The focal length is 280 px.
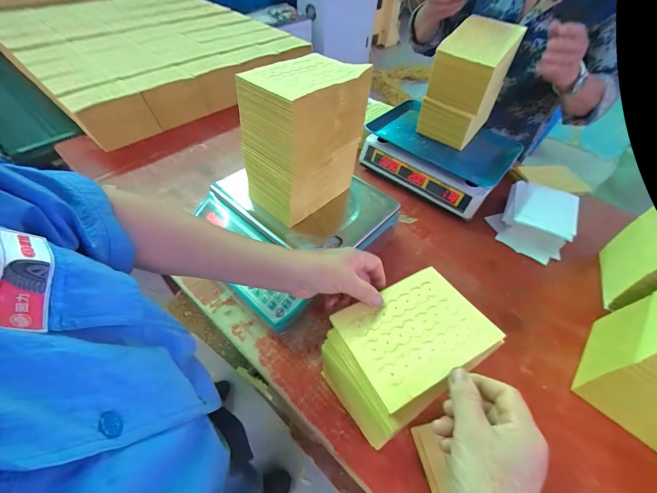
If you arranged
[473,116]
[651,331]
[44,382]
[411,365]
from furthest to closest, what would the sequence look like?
[473,116], [651,331], [411,365], [44,382]

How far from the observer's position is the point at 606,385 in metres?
0.40

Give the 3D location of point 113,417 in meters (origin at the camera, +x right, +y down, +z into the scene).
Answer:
(-0.141, 0.112, 0.185)

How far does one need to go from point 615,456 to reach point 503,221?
0.42m

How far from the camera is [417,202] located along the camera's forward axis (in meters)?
0.69

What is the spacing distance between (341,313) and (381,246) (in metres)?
0.26

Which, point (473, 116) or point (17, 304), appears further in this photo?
point (473, 116)

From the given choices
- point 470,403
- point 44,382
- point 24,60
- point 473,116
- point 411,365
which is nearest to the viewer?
point 44,382

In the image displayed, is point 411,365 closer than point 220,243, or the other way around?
point 411,365

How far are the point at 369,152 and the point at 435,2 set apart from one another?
0.42m

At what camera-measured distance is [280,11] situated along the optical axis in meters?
1.85

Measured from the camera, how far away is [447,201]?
653 millimetres

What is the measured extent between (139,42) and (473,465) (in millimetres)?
1246

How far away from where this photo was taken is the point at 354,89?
1.341ft

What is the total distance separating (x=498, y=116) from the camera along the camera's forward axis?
857mm

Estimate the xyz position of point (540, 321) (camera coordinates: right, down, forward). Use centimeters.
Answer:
(38.2, 13.6, 51.1)

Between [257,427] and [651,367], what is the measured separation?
1.17 meters

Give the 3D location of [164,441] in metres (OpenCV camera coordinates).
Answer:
(-0.120, 0.143, 0.207)

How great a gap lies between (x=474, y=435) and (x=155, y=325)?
28.7 centimetres

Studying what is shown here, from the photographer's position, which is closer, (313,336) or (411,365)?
(411,365)

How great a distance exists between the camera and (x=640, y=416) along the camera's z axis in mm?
389

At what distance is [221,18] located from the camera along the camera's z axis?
3.560ft

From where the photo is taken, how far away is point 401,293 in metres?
0.36
